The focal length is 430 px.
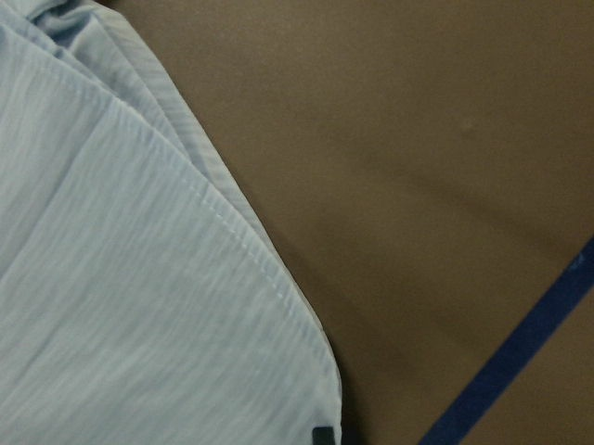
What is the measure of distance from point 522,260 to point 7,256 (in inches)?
7.72

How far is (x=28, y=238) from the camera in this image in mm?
174

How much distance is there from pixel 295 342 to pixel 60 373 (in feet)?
0.306

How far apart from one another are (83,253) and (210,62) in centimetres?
9.1

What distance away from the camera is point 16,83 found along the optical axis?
173 mm

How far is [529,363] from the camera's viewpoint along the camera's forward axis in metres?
0.143

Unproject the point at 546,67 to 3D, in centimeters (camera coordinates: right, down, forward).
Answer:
(8.5, -5.3, 14.6)

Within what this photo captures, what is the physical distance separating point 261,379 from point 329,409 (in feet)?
0.087

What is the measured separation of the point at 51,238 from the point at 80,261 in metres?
0.016

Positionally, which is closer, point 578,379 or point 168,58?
point 578,379

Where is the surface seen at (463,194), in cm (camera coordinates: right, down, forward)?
(5.7, -0.9, 14.9)

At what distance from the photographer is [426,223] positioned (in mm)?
151

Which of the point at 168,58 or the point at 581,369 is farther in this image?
the point at 168,58

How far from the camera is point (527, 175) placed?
146 millimetres

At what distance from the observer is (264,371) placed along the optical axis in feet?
0.513

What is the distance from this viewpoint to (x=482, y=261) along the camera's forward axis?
0.147m

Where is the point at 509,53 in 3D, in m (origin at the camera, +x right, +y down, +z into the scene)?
(0.073, -0.058, 0.149)

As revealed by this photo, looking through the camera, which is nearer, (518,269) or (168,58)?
(518,269)

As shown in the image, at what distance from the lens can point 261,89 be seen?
0.536 feet

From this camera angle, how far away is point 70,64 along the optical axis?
0.169 metres
